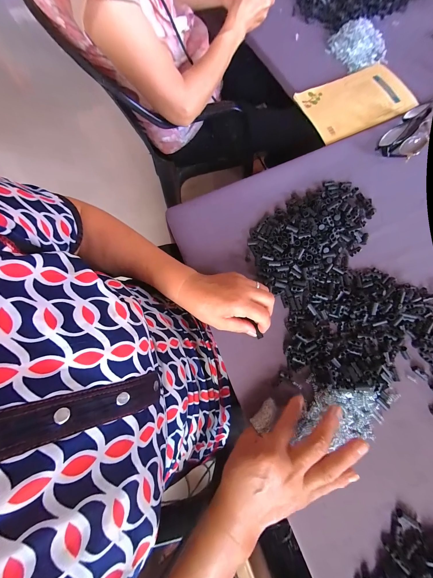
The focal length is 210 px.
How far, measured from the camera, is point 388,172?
37.0 centimetres

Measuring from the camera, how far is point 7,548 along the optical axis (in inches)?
5.07

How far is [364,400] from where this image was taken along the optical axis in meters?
0.28

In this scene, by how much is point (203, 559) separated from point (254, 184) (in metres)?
0.48

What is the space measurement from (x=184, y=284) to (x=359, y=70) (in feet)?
2.10

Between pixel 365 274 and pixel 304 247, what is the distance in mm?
104

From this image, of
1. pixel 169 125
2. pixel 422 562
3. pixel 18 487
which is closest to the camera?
pixel 18 487

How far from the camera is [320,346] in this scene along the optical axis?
0.29 meters

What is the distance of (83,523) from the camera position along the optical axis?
0.15 meters

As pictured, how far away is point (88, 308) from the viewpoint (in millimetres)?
200

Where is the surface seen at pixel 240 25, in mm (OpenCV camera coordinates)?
(54, -585, 448)

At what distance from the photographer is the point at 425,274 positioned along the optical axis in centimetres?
32.3

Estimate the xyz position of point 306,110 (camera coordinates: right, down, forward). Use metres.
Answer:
(0.191, -0.376, 0.427)

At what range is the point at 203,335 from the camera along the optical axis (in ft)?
1.20

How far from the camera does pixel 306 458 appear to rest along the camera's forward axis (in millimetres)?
224

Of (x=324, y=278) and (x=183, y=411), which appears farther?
(x=324, y=278)

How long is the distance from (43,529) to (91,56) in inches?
27.11

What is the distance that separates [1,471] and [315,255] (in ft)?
1.23

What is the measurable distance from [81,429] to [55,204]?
0.24m

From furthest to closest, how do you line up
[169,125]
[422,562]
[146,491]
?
1. [169,125]
2. [422,562]
3. [146,491]

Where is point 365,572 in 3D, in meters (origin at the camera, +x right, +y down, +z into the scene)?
(0.171, 0.321, 0.248)

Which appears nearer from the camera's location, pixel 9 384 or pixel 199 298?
pixel 9 384

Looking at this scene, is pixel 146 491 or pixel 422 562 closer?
pixel 146 491
